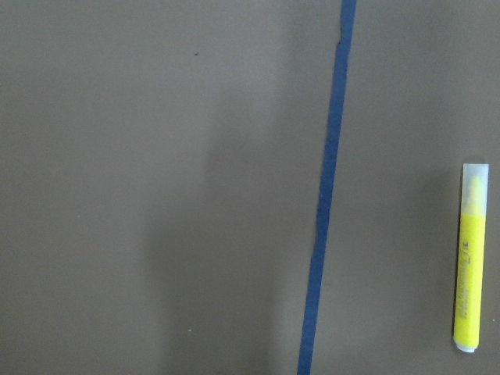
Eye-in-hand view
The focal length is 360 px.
From where this photo was taken, how far away is the yellow pen?
25.1cm
how long the yellow pen is?
13.3cm
